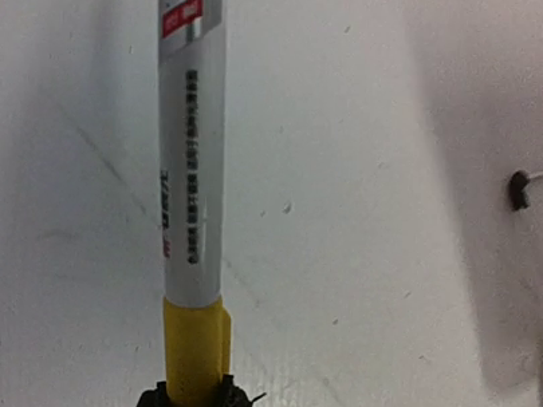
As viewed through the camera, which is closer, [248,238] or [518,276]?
[248,238]

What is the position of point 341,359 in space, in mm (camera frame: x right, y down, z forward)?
(36, 77, 219)

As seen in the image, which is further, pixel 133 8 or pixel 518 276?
pixel 518 276

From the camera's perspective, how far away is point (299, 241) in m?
0.224

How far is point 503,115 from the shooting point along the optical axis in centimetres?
26.4

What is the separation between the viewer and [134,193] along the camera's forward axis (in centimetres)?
21.1

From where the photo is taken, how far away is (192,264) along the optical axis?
2.94 inches

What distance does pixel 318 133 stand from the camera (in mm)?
236

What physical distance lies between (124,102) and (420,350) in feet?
0.660

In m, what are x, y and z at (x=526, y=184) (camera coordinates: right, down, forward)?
(0.157, -0.009, 0.252)

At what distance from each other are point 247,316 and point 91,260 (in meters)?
0.078

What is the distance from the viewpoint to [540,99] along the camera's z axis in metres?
0.275

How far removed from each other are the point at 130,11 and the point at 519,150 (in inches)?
9.80

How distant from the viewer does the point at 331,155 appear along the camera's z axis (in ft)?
0.771

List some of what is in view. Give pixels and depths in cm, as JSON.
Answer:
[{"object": "silver marker", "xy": [188, 115], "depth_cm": 6.5}]

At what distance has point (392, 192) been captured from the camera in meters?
0.239

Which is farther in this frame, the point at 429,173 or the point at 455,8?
the point at 455,8
